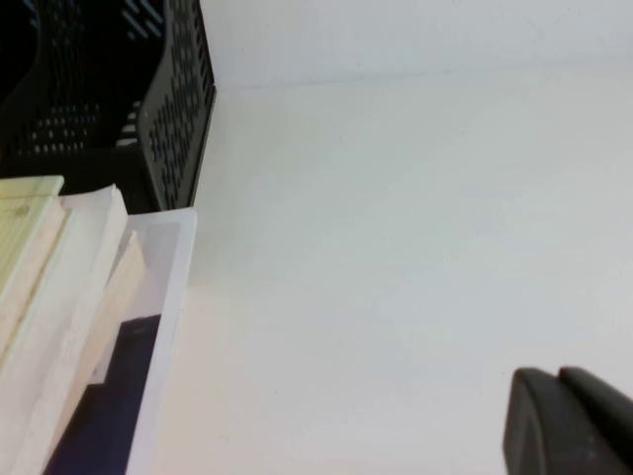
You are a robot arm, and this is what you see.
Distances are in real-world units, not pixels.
Operator: If I drew a straight line from the spot at <46, 343> to the spot at <205, 389>, how long would it be?
Robot: The distance of the spot at <46, 343> from the spot at <205, 389> is about 10.0 centimeters.
Operator: Compute the depth of the spot at <542, 416> in camera coordinates.
Robot: Relative to the camera, the spot at <542, 416> sits at a depth of 9.5 centimeters.
Operator: Give the depth of the spot at <264, 51> relative to the camera.
Robot: The scene depth at the spot at <264, 51> is 57.2 centimeters.
Operator: Figure out the depth difference between the spot at <321, 390> and the closer spot at <65, 272>
Robot: Along the optical axis, the spot at <321, 390> is offset behind the spot at <65, 272> by 4.7 centimeters.
